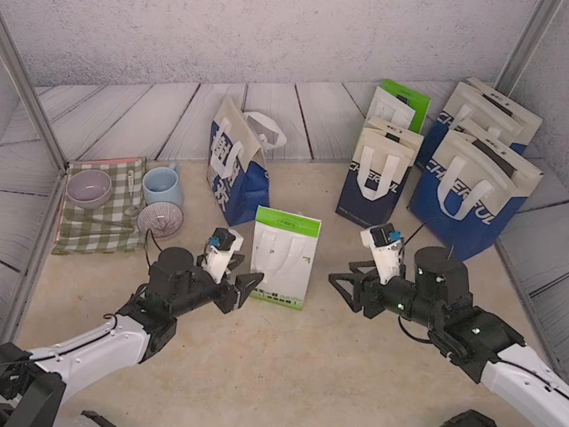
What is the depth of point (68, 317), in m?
0.936
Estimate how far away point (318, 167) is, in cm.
123.9
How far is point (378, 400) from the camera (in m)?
0.819
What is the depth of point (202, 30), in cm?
97.4
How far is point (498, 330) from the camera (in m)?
0.561
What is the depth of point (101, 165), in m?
1.226
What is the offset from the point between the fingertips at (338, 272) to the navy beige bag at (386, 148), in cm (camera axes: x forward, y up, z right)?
13.4, 24.0, 13.5
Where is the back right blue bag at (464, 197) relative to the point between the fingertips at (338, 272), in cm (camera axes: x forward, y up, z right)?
16.9, 13.6, 32.0
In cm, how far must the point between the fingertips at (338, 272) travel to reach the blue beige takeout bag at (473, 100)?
57.3
